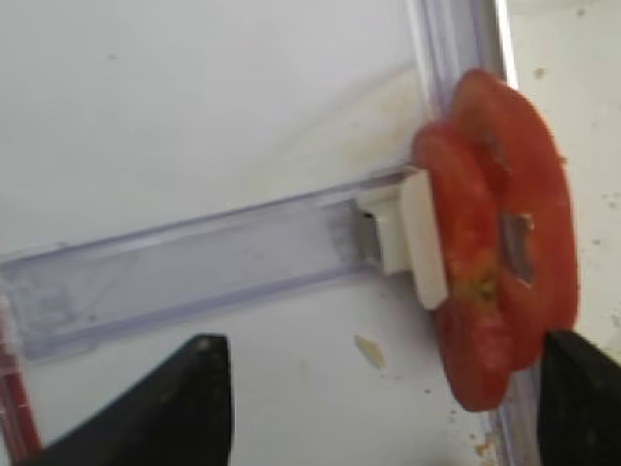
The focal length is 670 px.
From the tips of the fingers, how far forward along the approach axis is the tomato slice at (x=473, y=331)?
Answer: Approximately 6.9 cm.
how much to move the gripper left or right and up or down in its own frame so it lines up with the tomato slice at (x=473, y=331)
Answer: Move 2.6 cm right and 3.1 cm down.
